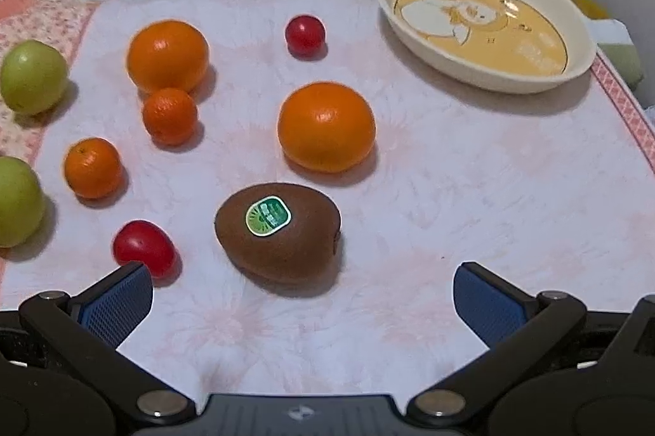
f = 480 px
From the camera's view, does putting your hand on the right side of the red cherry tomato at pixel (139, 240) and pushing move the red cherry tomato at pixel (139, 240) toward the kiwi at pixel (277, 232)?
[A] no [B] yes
A

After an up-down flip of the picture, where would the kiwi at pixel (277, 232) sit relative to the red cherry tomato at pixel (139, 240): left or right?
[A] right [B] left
A

